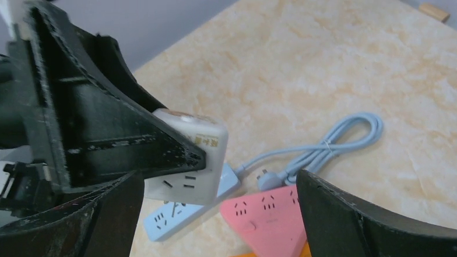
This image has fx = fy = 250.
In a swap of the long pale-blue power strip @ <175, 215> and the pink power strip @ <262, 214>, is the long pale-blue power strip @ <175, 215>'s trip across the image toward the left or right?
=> right
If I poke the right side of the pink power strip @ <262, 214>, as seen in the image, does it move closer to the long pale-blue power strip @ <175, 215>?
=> yes
